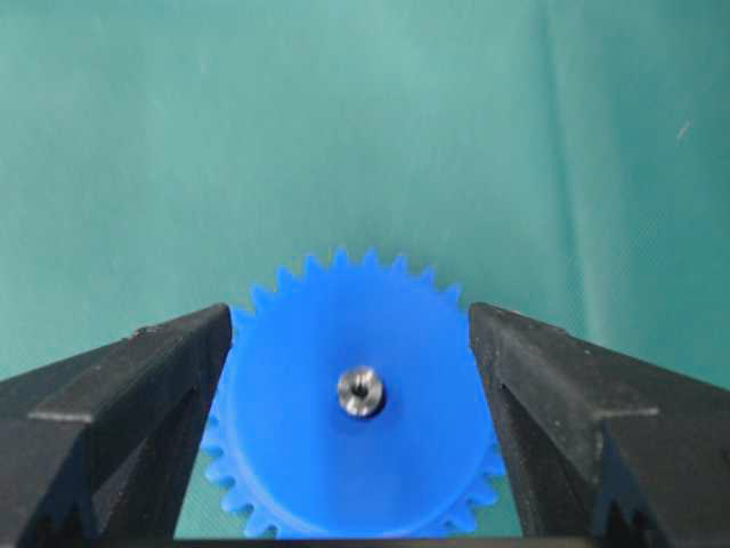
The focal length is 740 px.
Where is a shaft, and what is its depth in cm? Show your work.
Pixel: (359, 391)
Edge pixels: (358, 368), (363, 419)
Size in pixels = sqrt((363 - 358)**2 + (419 - 368)**2) = 51 px
True size ~ 1.3 cm
Distance = focal length * true size / size in pixels = 740 * 1.3 / 51 = 18.9 cm
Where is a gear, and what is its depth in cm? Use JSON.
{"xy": [290, 412], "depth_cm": 19.2}
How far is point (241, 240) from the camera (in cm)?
24.0
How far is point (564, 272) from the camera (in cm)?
24.4
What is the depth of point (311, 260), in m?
0.21
